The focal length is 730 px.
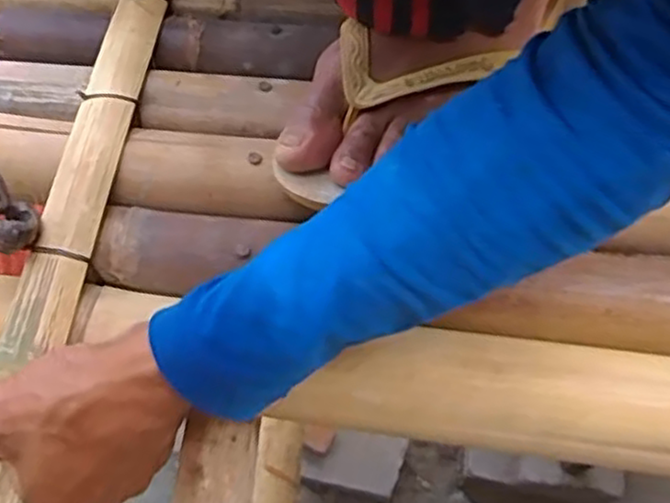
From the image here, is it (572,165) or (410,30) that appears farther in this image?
(410,30)

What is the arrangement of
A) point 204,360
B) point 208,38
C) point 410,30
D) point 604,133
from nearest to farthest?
point 604,133
point 204,360
point 410,30
point 208,38

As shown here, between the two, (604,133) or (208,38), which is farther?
(208,38)

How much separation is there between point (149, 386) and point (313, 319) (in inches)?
3.05

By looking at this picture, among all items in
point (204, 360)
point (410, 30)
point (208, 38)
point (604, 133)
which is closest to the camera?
point (604, 133)

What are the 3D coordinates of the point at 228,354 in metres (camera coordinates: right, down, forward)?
(-0.045, 0.040, 0.300)

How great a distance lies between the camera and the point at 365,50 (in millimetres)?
414

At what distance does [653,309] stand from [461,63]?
0.157 metres

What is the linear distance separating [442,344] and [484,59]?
0.159 m

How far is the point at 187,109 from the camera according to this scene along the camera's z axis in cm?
44.7

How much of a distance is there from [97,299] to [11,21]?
0.737 feet

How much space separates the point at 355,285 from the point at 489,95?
0.092 meters

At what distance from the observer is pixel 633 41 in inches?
10.17

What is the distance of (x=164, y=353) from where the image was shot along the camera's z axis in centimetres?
30.7

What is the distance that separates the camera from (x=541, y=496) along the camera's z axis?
6.626ft

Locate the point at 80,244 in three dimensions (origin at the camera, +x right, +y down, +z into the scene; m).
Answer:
(-0.140, -0.005, 0.386)

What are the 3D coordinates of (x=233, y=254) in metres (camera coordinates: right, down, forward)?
(-0.058, 0.000, 0.401)

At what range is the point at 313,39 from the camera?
18.83 inches

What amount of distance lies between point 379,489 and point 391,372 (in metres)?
1.671

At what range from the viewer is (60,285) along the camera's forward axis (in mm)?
372

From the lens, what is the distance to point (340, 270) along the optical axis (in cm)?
29.2

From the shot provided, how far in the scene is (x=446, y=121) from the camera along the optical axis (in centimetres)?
30.0

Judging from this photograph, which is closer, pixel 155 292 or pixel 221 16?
pixel 155 292
